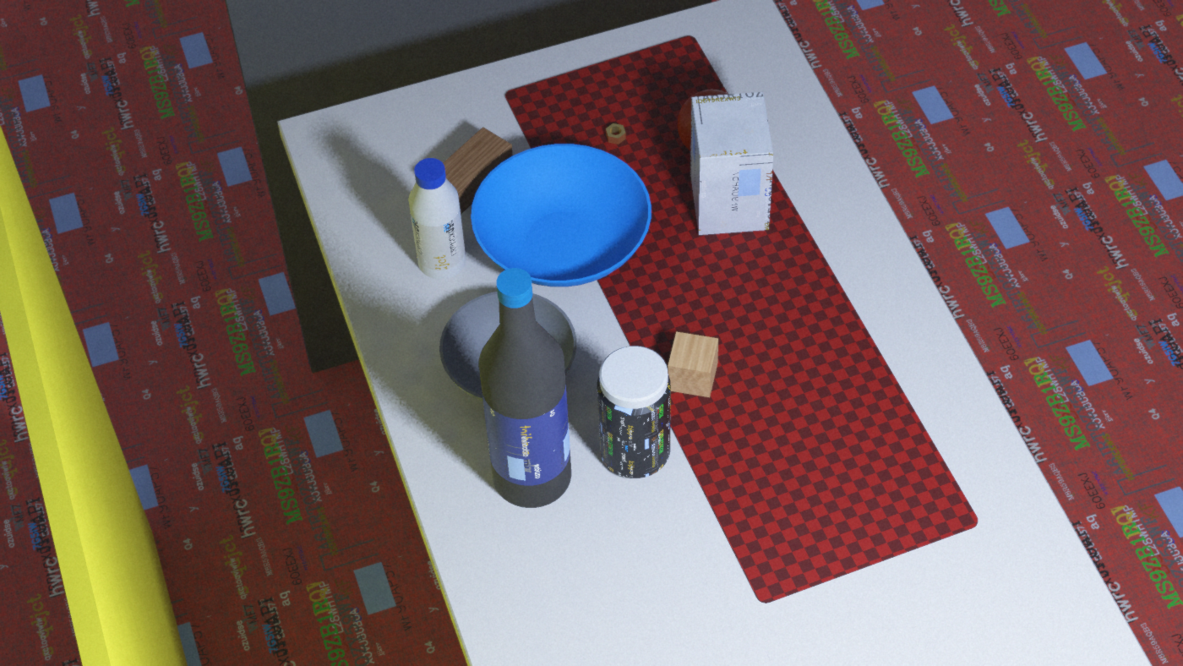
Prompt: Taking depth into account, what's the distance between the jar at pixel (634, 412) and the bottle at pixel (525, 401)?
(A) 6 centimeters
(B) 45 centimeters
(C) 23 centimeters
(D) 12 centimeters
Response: (D) 12 centimeters

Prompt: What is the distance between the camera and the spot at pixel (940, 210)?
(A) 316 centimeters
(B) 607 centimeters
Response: (A) 316 centimeters

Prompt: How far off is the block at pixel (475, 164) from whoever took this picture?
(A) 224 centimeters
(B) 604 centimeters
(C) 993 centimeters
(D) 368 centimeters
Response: (A) 224 centimeters

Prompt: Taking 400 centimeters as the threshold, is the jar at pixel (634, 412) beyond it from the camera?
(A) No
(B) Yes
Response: (A) No

